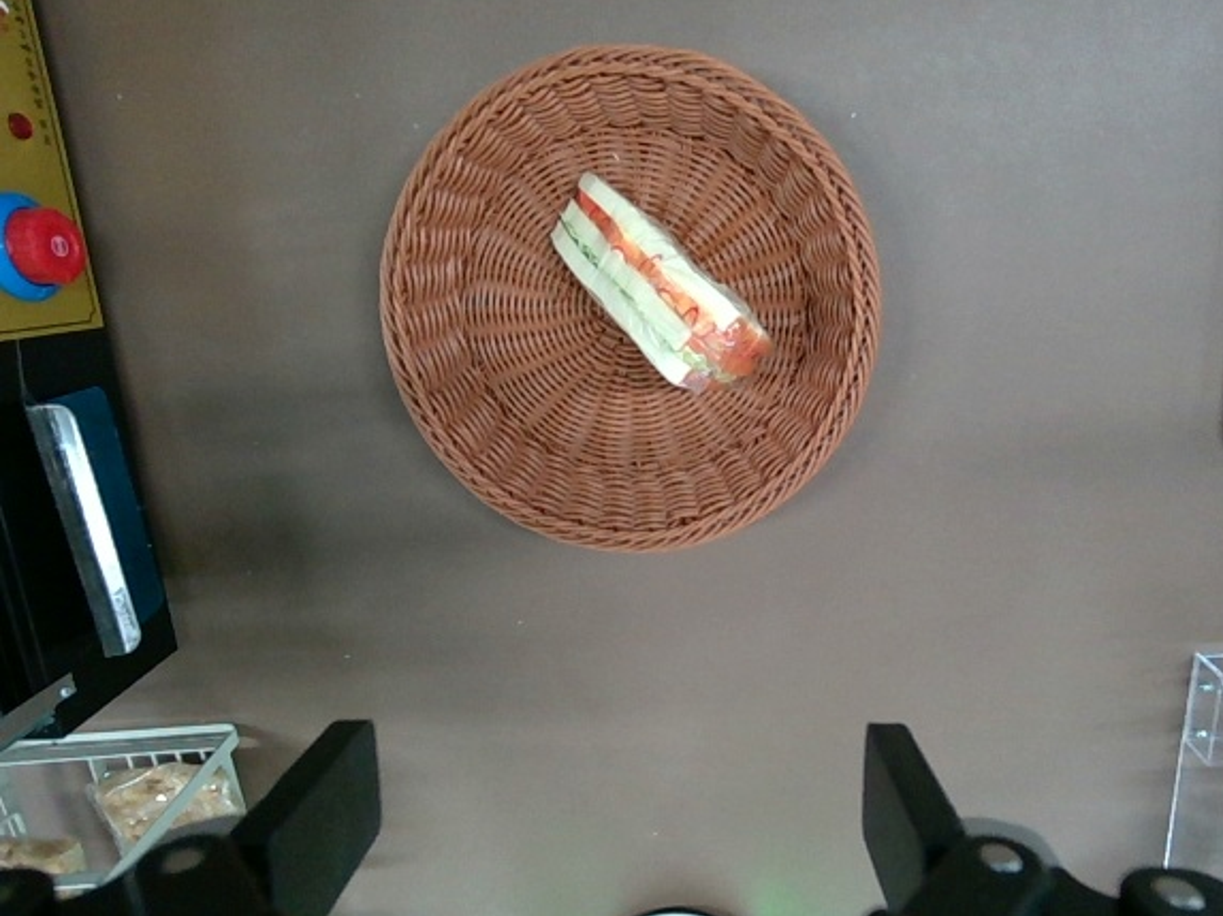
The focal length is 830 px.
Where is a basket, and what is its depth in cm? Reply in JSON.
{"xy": [462, 408], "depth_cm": 52.7}
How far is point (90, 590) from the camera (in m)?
0.477
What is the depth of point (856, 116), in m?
0.499
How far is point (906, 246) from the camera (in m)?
0.522
